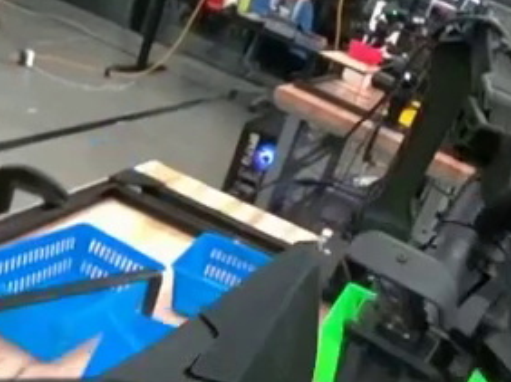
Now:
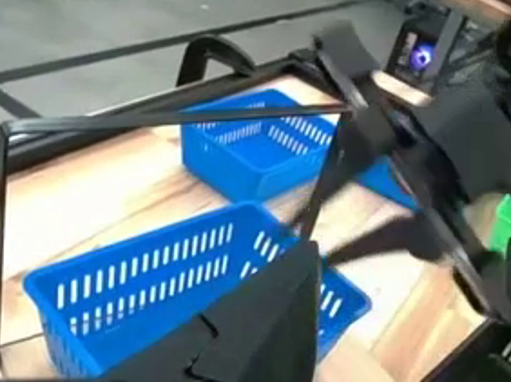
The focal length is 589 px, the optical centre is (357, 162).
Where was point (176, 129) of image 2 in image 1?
out of view
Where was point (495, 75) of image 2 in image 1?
moved
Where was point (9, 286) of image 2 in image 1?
out of view
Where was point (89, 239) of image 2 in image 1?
out of view
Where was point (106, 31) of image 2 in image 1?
out of view
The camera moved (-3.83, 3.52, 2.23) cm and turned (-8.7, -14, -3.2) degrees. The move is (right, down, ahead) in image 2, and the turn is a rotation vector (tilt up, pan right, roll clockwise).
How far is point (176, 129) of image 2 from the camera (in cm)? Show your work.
Same point in image 1: out of view, so can't triangulate
Depth by eye ≈ 63.4 cm
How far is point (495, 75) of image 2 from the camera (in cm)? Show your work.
Same point in image 1: it moved, so can't triangulate
Depth by eye ≈ 29.9 cm
